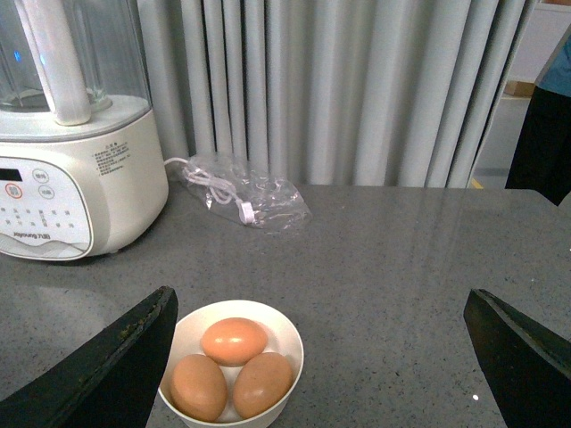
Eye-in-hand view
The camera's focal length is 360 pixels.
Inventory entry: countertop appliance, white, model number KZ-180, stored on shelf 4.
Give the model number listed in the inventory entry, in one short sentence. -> The model number listed is KZ-180.
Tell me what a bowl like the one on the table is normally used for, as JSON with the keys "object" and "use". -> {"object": "bowl", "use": "holding or serving food"}
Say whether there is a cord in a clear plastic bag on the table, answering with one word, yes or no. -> Yes
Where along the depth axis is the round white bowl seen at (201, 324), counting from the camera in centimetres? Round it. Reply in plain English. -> Depth: 32 centimetres.
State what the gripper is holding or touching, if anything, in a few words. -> Nothing
